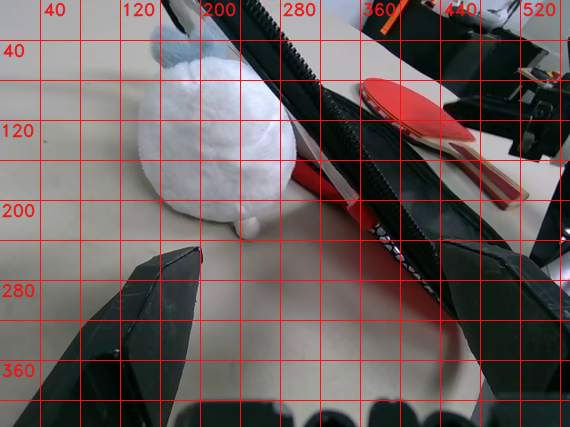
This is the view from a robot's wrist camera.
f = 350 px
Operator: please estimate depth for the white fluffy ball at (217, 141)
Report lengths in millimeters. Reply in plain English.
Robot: About 127 millimetres from the camera.
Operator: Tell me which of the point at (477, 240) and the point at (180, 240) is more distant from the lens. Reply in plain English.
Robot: The point at (477, 240), it's more distant.
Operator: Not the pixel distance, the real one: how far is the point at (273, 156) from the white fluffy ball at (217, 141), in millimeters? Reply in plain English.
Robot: approx 23 millimetres
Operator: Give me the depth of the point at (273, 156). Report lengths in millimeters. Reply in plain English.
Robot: The depth is 139 millimetres.
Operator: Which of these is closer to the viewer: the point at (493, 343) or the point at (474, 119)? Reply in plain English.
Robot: Closer: the point at (493, 343)
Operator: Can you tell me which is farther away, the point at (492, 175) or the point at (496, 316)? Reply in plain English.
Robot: The point at (492, 175) sits farther back.
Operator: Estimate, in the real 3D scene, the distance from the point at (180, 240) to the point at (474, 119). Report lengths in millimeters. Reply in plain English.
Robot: About 282 millimetres apart.
